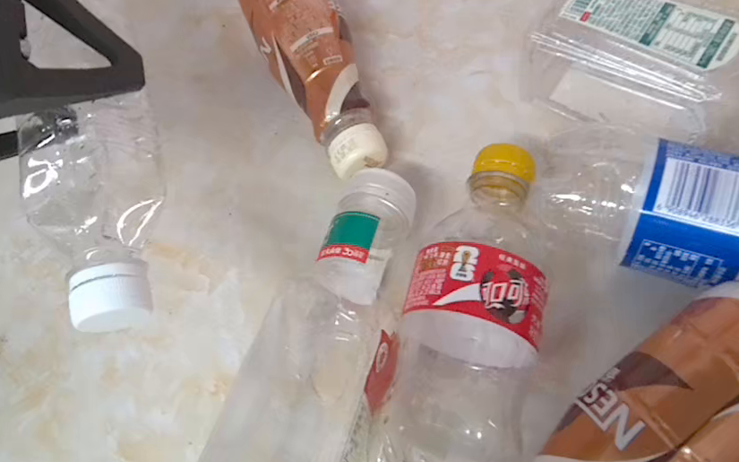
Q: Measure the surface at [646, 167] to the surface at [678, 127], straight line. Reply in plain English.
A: Estimated: 4.2 cm.
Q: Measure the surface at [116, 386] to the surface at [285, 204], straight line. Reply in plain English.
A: Estimated: 14.2 cm.
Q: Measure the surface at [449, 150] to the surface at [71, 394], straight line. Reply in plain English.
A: Estimated: 26.3 cm.
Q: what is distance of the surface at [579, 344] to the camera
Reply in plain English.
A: The depth is 30.3 cm.
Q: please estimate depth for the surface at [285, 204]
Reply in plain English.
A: The camera is 37.2 cm from the surface at [285, 204].
